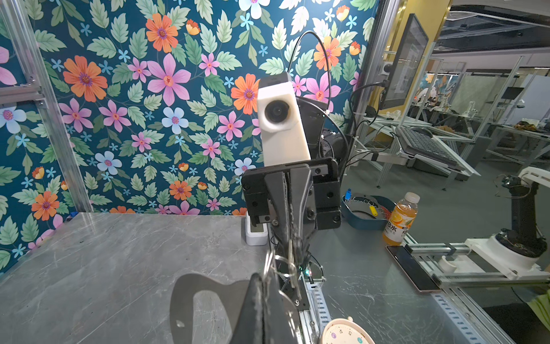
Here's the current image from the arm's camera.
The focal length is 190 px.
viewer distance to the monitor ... 0.538 meters.
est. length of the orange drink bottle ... 0.206 meters.
